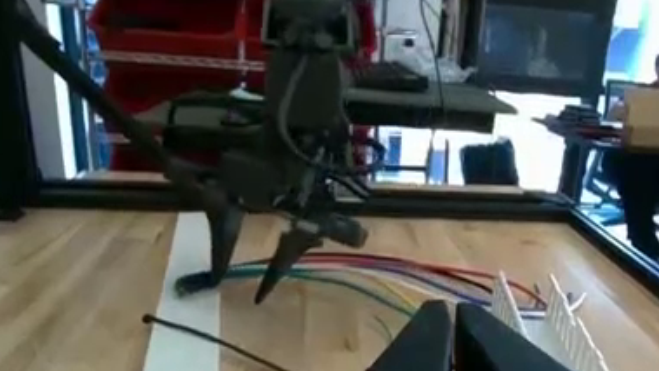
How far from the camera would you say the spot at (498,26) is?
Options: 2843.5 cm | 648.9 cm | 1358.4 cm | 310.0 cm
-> 310.0 cm
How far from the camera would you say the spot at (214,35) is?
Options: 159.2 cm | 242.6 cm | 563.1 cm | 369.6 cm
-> 242.6 cm
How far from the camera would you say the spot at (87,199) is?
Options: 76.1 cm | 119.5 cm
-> 76.1 cm
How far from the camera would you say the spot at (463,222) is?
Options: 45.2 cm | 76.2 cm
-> 76.2 cm
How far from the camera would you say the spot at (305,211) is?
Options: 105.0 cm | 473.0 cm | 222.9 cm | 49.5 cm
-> 49.5 cm
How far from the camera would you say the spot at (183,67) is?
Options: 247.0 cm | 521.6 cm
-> 247.0 cm
